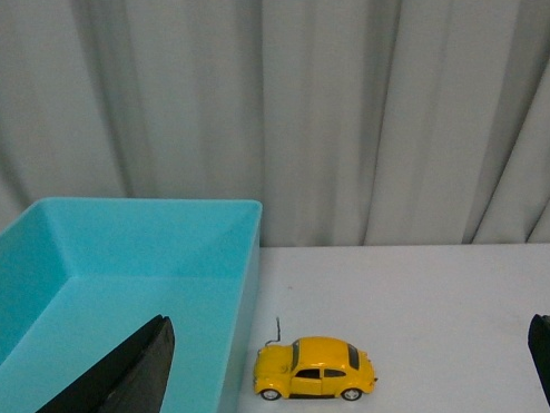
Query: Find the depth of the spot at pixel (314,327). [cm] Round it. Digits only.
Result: 45
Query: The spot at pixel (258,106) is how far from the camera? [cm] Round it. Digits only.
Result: 47
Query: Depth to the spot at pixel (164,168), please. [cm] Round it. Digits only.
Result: 51
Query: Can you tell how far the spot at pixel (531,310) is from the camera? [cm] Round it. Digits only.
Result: 46
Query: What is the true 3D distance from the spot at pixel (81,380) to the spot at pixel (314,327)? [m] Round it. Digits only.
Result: 0.39
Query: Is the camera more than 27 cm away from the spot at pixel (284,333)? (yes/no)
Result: Yes
